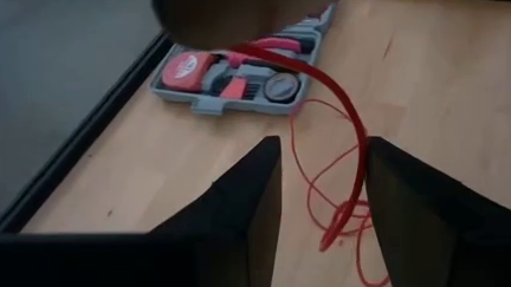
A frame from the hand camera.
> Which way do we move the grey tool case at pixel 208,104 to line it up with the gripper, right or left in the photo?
right
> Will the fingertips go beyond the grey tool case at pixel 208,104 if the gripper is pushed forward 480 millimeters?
yes
